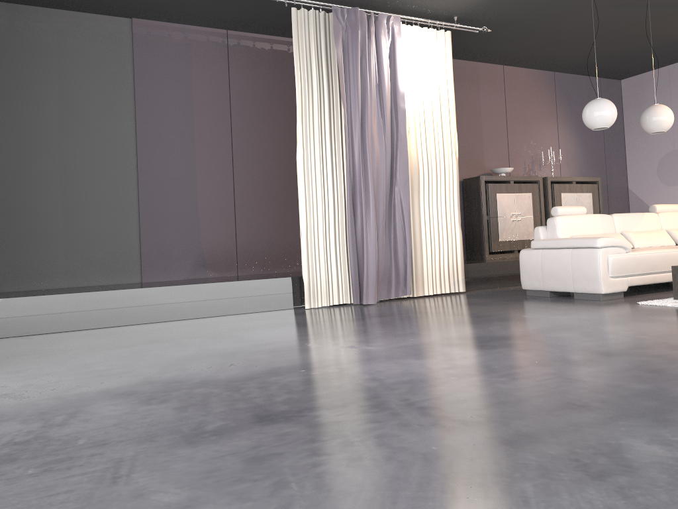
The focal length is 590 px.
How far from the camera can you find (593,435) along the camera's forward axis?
1.66m

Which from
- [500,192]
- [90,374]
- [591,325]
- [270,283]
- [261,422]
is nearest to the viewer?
[261,422]

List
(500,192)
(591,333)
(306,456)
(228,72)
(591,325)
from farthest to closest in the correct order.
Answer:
(500,192) > (228,72) > (591,325) > (591,333) > (306,456)

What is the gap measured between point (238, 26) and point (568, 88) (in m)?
5.20

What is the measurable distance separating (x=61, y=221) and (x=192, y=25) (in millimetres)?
2453

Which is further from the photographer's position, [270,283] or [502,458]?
[270,283]

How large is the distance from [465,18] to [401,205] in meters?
2.30

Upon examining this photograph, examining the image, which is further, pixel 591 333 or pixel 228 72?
pixel 228 72

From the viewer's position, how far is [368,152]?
5.62 meters

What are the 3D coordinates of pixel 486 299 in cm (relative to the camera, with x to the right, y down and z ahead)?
(138, 69, 548)

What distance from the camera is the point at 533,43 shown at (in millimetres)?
7404

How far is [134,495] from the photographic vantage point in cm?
140

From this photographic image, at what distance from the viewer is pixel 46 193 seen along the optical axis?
219 inches

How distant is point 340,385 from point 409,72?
4404 mm

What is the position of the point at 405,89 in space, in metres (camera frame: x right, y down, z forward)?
(0.69, -1.40, 6.07)

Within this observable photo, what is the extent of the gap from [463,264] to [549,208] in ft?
7.73

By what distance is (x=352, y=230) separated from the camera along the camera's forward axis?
218 inches

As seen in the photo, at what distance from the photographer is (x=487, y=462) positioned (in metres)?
1.49

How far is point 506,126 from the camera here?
8248 mm

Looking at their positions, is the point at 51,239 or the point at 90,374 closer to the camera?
the point at 90,374

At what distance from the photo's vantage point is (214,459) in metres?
1.62

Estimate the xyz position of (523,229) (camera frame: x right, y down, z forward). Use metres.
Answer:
(2.43, 0.05, 7.74)

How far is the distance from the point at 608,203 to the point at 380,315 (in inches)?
236
